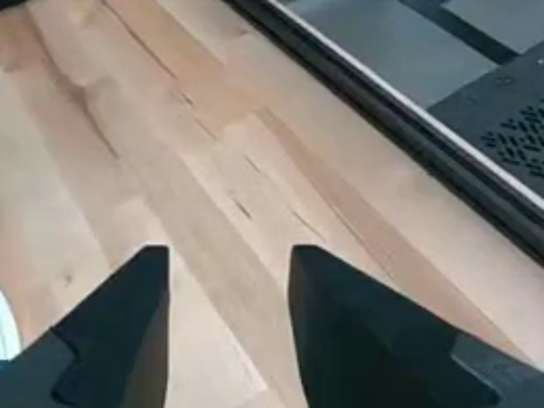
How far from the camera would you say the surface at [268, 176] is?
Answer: around 0.509 meters
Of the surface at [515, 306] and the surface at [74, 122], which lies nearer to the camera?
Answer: the surface at [515, 306]
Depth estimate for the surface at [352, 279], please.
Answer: around 0.094 meters
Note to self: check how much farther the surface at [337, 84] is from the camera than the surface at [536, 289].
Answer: around 0.129 meters
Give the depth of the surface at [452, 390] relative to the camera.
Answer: around 0.066 meters
